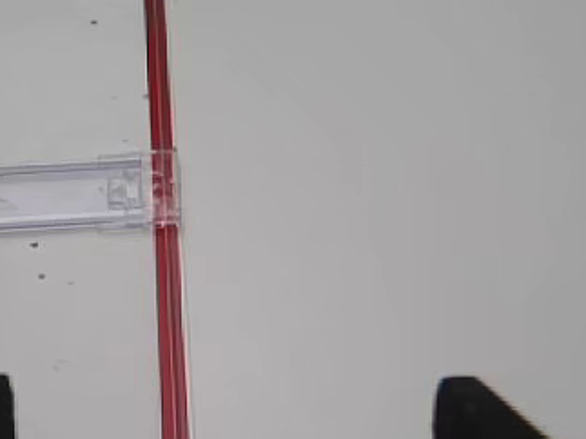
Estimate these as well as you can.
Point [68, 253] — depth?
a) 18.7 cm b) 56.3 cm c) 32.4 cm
c) 32.4 cm
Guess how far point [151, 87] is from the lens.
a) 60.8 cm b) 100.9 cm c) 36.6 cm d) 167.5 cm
c) 36.6 cm
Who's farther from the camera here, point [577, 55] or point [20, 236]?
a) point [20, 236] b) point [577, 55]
b) point [577, 55]
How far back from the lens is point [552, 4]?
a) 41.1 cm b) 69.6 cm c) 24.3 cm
a) 41.1 cm
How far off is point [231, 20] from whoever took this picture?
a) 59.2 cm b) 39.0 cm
b) 39.0 cm
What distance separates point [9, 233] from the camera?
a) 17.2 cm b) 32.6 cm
b) 32.6 cm
